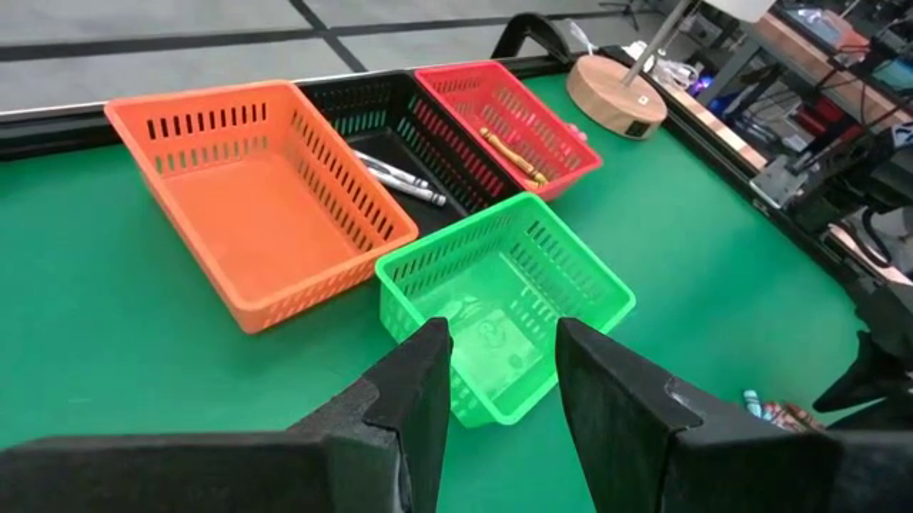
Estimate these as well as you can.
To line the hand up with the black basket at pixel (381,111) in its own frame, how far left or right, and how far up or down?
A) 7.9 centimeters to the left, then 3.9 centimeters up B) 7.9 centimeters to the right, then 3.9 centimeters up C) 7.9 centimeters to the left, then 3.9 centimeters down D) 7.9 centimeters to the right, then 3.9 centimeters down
A)
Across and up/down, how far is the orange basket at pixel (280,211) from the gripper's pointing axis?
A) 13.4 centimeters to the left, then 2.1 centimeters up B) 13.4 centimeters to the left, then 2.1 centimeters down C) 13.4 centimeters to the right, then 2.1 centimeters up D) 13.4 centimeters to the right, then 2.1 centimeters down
B)
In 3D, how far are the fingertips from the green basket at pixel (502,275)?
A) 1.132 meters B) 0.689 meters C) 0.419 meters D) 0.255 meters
D)
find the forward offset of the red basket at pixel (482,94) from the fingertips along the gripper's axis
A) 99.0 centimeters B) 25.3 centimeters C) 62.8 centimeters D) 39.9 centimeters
D)
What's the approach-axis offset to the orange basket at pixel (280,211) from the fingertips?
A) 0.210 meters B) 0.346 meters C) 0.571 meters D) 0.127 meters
A)
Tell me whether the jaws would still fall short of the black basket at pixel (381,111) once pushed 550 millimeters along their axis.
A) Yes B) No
B)
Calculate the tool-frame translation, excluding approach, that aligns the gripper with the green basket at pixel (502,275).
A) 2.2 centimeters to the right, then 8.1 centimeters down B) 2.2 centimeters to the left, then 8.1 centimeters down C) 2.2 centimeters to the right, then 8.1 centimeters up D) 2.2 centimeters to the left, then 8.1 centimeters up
A)
